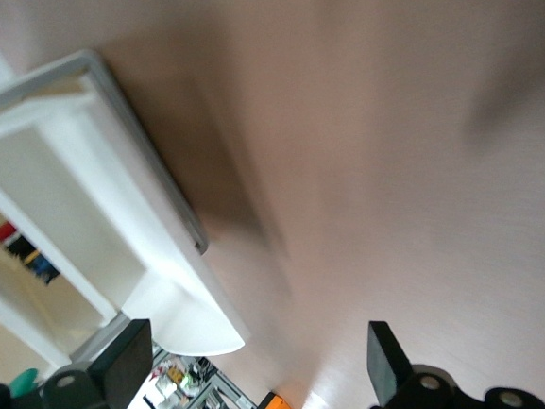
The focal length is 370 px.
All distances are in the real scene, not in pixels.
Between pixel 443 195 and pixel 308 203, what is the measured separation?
4.56 inches

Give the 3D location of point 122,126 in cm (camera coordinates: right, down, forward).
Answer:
(-16.6, -8.7, 40.8)

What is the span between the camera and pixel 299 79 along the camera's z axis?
0.713ft

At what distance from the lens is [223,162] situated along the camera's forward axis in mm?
349

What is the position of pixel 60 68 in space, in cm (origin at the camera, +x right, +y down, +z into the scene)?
(-20.4, -13.1, 35.5)

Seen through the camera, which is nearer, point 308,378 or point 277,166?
point 277,166

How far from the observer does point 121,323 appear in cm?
46.1

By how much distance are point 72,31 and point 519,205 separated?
1.462 feet

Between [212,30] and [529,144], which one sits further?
[212,30]

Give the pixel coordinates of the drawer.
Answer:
(101,161)

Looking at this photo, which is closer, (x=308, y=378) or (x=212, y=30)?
(x=212, y=30)

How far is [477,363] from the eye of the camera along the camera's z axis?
0.27 meters

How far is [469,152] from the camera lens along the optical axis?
171 mm

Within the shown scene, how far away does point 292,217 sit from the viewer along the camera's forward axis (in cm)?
32.4

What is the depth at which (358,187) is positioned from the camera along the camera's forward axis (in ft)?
0.79

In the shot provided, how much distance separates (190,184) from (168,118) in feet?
0.30

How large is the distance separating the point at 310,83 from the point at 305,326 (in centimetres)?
34.8

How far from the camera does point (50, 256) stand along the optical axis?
1.254 ft
